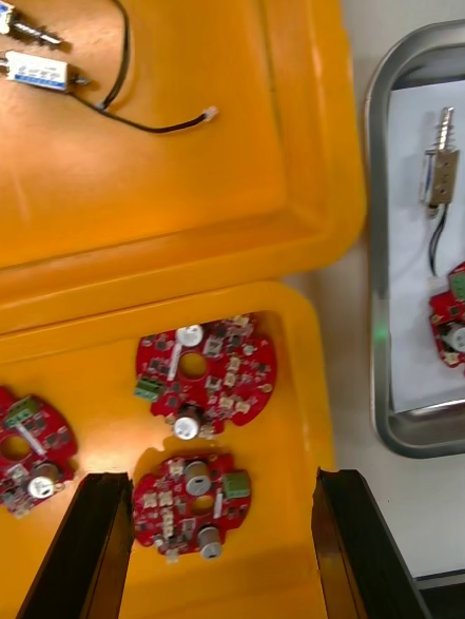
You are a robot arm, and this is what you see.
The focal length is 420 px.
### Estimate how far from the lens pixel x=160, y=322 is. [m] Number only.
0.197

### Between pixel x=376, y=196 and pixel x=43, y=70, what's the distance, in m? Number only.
0.183

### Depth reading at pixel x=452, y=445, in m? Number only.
0.285

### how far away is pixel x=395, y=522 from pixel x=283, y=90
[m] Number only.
0.333

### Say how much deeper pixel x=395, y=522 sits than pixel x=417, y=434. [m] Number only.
0.055

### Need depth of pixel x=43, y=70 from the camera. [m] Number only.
0.198

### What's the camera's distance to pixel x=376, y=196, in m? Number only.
0.221

